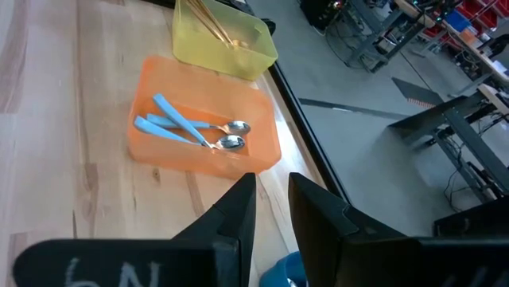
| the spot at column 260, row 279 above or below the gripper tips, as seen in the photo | Below. |
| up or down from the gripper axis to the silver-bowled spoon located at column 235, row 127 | Down. |
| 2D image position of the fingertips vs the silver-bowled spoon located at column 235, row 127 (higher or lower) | Lower. |
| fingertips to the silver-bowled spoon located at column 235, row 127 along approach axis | 28.3 centimeters. |
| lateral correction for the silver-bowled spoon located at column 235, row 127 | Left. |
